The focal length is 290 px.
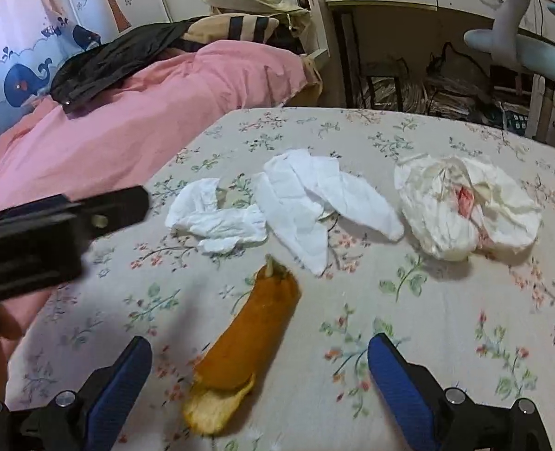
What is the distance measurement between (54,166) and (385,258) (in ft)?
1.215

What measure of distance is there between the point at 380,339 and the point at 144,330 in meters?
0.136

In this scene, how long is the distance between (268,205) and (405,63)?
5.153 feet

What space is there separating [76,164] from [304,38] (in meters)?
0.920

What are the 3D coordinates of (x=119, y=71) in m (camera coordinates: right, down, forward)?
(-0.361, -0.381, 0.531)

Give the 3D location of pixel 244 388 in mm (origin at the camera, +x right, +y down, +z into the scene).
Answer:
(-14, 71, 110)

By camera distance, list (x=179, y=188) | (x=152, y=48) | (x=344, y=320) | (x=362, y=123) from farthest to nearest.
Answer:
(x=152, y=48) → (x=362, y=123) → (x=179, y=188) → (x=344, y=320)

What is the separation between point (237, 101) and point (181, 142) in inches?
5.87

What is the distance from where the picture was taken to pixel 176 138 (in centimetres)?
35.2

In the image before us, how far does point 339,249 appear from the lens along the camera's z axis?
0.178m

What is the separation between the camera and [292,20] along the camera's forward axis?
81.5cm

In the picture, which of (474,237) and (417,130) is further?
(417,130)

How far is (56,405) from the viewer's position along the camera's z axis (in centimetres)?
5.2

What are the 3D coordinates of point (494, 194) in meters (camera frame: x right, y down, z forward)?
(0.144, -0.026, 0.148)

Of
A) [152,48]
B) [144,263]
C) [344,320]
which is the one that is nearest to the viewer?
[344,320]

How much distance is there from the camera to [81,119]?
1.421ft

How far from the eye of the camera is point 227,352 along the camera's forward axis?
116 millimetres

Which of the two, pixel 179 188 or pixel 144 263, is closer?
pixel 144 263

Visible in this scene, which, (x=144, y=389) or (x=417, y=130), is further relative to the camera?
(x=417, y=130)

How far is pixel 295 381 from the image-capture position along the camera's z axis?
0.121m

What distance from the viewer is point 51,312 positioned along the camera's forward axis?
175mm

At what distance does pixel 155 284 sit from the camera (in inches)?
7.15

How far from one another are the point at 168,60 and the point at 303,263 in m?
0.614
